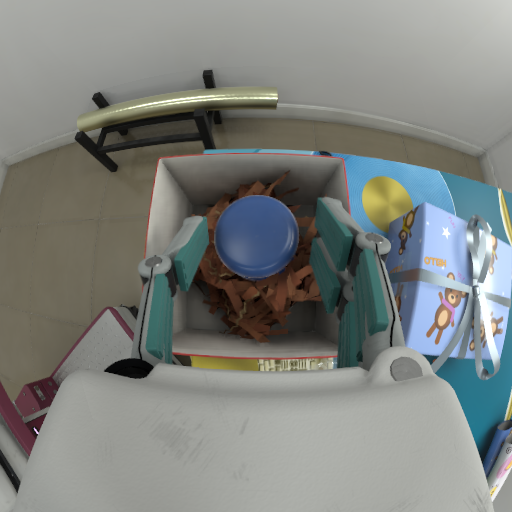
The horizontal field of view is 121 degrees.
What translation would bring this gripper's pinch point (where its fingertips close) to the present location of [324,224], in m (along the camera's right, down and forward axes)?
(0.032, -0.009, -0.012)

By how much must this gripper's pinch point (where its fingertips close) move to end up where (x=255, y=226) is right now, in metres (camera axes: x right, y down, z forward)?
(-0.003, -0.011, 0.016)

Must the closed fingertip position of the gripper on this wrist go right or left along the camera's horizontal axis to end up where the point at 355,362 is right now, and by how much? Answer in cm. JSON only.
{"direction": "right", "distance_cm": 3.1}

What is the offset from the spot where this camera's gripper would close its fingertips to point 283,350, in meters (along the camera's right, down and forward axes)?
(0.015, 0.067, 0.016)

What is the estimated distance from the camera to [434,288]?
162mm

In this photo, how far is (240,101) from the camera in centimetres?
81.1

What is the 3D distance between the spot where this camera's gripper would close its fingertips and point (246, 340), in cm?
8.8

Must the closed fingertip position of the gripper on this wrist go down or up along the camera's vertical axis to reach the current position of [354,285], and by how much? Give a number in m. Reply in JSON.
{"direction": "down", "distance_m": 0.018}

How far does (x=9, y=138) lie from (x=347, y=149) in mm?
2139

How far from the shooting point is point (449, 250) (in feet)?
0.547

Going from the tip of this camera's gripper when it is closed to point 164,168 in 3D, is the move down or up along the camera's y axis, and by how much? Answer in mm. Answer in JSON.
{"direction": "up", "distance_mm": 58}

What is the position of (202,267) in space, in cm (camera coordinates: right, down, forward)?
(-4.3, 0.9, 18.9)

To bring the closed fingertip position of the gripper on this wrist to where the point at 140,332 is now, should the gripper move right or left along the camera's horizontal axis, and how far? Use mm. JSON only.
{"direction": "left", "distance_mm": 37}

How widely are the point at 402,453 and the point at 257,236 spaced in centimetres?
13.0

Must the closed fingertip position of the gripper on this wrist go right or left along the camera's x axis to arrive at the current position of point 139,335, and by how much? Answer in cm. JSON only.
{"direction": "left", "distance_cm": 3.7}

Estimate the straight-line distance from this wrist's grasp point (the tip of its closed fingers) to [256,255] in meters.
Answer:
0.014

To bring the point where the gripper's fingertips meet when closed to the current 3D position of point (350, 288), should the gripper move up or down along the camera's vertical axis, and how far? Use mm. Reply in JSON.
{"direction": "down", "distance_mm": 21}

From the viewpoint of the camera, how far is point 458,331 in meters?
0.153

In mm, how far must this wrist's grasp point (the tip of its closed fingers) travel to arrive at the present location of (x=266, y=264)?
16

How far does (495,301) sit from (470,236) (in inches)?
2.96
